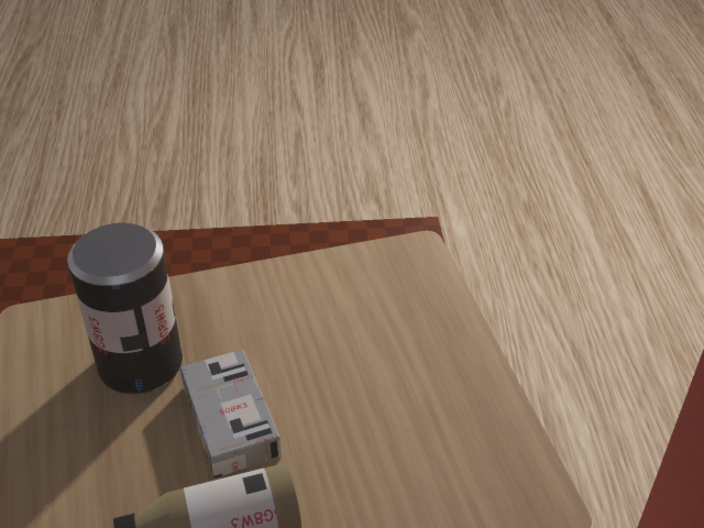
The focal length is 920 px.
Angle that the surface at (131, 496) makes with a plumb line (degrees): 90°
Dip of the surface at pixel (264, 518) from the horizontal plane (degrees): 57°
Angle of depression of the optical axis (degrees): 42°
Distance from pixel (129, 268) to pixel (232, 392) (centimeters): 12.0 cm
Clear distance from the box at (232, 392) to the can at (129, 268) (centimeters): 1.0 cm
